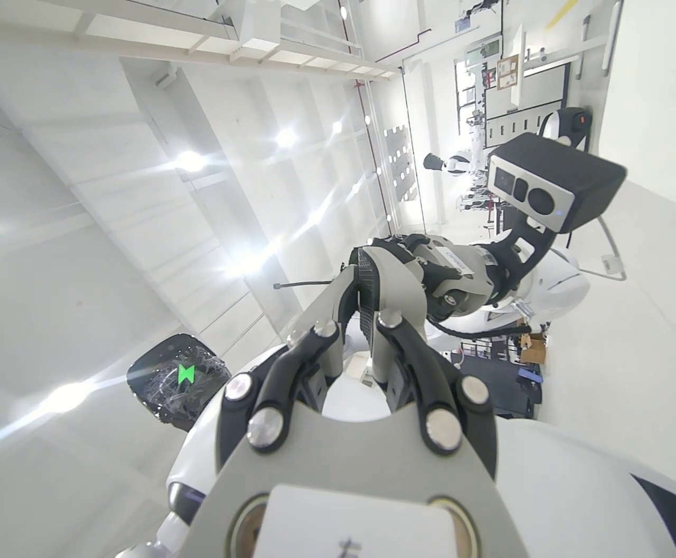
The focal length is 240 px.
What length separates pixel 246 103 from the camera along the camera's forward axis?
488.8 centimetres

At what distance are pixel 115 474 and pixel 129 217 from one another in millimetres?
4033

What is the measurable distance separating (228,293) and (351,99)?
21.110ft

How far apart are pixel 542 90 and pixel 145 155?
5.885 metres

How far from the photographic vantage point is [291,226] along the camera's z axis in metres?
5.778

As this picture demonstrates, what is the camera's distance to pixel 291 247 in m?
5.787

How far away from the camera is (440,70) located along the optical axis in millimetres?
5842

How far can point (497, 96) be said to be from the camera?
2.757 meters

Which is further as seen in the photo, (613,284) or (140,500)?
(140,500)

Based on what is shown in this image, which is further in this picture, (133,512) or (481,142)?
(133,512)

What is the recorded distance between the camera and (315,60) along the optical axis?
5.430 meters

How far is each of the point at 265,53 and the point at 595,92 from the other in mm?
5387

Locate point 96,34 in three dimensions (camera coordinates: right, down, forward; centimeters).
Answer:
(-365.0, -315.6, 322.7)

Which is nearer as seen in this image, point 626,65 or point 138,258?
point 626,65

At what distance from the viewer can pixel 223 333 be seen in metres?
5.174

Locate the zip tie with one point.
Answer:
[300,285]

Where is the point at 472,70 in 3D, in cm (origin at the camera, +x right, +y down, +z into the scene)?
(266.7, -443.1, 548.2)

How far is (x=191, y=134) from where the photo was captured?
4.601 m
